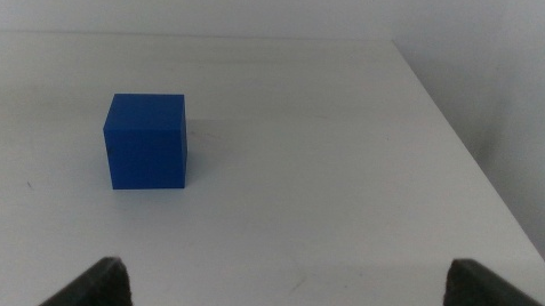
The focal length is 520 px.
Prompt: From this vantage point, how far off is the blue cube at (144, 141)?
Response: Roughly 35.6 cm from the viewpoint.

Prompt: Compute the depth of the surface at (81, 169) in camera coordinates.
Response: The camera is 39.8 cm from the surface at (81, 169).

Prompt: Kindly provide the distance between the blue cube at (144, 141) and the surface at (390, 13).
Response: My estimate is 40.5 cm.

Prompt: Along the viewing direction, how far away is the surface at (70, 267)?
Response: Maybe 31.4 cm.

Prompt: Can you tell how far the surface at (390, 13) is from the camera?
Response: It's about 64.3 cm away.

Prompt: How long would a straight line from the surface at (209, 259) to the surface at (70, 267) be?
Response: Approximately 8.4 cm.

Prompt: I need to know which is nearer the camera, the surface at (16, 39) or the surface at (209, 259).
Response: That would be the surface at (209, 259).

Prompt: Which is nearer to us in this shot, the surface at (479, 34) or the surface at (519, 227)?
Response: The surface at (519, 227) is closer.

